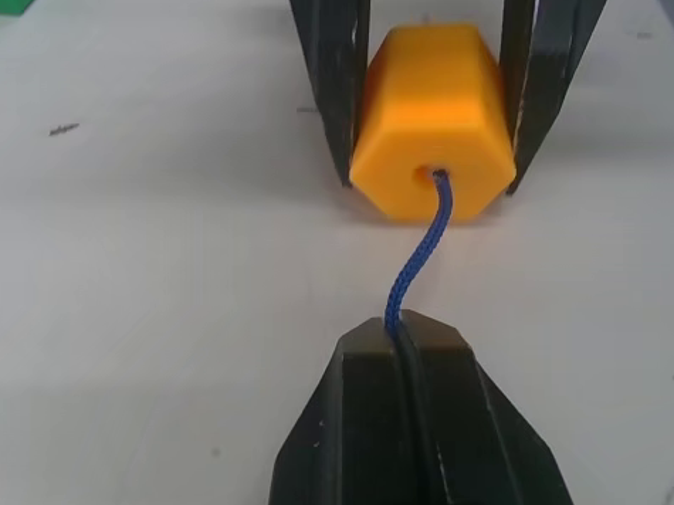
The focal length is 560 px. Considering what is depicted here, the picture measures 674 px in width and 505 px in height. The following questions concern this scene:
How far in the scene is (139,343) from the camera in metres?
0.108

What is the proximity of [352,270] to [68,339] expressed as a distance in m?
0.059

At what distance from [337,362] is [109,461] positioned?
0.160 feet

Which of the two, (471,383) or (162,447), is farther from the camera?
(162,447)

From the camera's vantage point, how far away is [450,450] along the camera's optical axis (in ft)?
0.201

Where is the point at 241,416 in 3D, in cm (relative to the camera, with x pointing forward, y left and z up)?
(9.8, 1.7, -2.9)

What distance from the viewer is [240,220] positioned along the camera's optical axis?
125 millimetres

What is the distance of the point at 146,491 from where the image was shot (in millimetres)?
91

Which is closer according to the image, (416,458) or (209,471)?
(416,458)

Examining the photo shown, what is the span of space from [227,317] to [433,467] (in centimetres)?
6.0

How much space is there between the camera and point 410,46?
4.40 inches

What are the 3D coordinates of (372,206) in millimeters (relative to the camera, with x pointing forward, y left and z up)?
(125, -8, 10)

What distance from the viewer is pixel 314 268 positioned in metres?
0.116

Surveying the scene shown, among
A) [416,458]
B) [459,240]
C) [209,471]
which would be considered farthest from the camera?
[459,240]

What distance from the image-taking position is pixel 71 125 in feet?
0.491

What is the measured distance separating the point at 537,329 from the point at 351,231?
4.3 cm

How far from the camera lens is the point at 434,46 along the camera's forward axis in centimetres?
11.0
